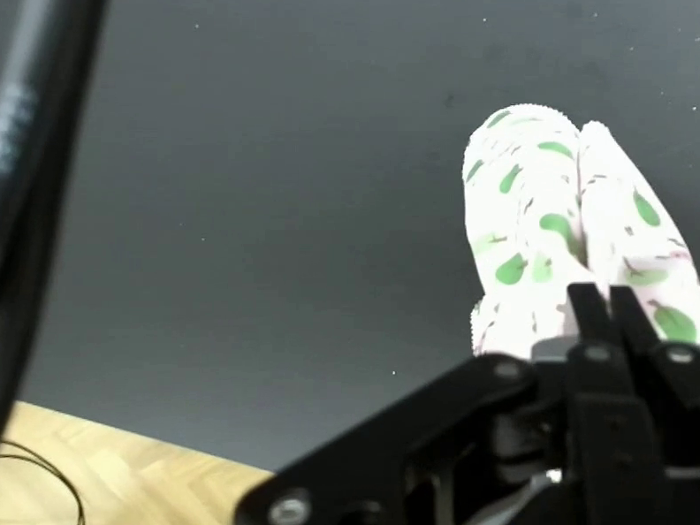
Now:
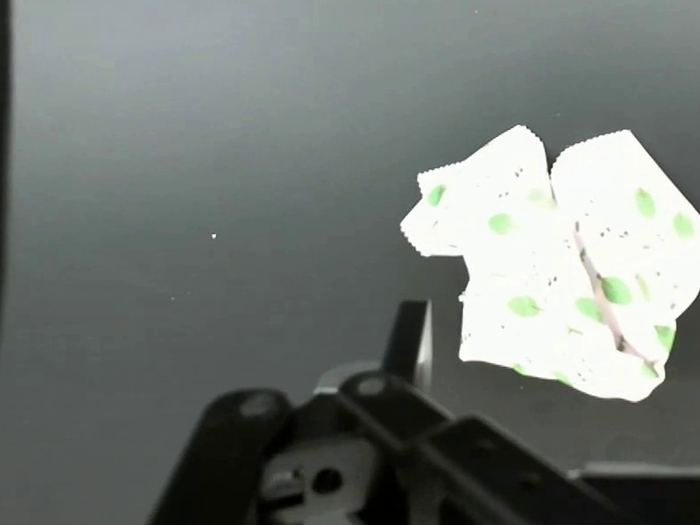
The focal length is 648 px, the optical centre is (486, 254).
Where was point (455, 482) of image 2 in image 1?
on the gripper
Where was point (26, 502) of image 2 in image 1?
out of view
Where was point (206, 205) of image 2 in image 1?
out of view
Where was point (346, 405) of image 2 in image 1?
on the gripper
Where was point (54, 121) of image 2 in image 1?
out of view
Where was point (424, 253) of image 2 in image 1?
out of view
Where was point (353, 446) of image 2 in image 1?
on the gripper
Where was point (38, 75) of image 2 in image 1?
out of view
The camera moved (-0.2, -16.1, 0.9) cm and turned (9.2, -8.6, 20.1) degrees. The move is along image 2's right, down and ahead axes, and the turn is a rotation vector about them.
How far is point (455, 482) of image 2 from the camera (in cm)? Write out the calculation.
Match in image 1: it moves with the camera, so can't triangulate
Depth ≈ 8.6 cm
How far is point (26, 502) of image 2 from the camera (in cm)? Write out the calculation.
Match in image 1: out of view, so can't triangulate
Depth ≈ 48.4 cm
